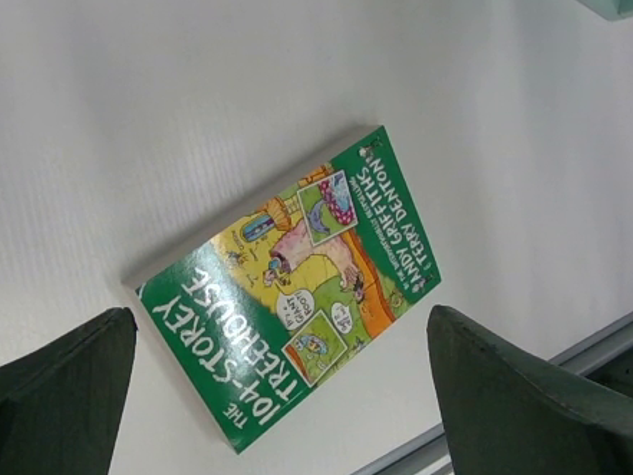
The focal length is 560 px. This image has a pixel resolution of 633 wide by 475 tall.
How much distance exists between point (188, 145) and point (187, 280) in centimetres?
8.1

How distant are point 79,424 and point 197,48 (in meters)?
0.268

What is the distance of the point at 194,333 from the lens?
1.054 ft

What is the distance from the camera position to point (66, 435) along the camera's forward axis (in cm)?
10.0

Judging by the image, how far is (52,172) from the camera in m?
0.289

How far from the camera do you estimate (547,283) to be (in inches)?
21.35

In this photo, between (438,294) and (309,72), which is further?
(438,294)

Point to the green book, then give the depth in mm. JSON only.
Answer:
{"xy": [290, 281], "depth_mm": 354}

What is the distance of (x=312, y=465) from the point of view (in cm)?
40.8

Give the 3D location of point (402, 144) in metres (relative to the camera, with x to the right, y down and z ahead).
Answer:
(0.063, -0.069, 0.423)

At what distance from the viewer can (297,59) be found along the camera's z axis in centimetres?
36.6

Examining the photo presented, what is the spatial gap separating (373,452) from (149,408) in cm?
19.4

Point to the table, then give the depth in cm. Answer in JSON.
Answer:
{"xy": [25, 191], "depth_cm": 28.2}

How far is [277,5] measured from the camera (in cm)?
35.4

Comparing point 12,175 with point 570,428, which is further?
point 12,175

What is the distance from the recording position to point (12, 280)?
0.927 ft

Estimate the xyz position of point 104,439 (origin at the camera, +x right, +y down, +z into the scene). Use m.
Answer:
(-0.047, 0.045, 0.120)

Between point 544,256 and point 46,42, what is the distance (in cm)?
44.8
